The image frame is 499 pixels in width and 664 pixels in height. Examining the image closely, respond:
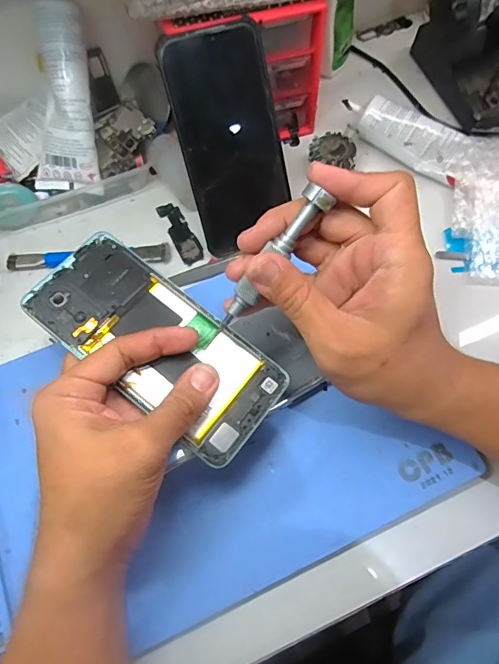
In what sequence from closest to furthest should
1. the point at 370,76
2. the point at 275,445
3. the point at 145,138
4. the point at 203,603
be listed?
the point at 203,603, the point at 275,445, the point at 145,138, the point at 370,76

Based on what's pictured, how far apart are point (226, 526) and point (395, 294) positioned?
184 mm

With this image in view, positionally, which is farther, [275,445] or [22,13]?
[22,13]

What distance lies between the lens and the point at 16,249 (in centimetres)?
41.7

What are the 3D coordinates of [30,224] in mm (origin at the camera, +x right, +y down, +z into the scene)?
(-198, -98, 433)

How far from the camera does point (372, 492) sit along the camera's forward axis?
31.5 centimetres

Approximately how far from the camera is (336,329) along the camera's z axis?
24.2cm

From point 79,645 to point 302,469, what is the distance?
0.524 ft

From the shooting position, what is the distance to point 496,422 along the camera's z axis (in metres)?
0.261

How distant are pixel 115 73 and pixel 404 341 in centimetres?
38.6

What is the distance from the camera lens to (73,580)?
0.230 metres

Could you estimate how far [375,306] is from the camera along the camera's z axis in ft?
0.798

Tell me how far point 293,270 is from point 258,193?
156 mm

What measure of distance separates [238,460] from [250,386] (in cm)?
5.9

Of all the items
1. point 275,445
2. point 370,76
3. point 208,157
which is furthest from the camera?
point 370,76

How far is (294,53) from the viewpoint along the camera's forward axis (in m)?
0.403

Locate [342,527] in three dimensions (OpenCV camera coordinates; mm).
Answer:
(59, 125, 305)

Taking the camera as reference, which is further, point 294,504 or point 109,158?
point 109,158

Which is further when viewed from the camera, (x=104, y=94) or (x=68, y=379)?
(x=104, y=94)

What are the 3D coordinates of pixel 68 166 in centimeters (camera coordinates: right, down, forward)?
(-15.5, -14.2, 40.9)

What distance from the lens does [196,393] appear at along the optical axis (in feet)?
0.897

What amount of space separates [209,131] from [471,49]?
0.815 feet

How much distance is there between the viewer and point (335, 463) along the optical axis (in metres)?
0.324
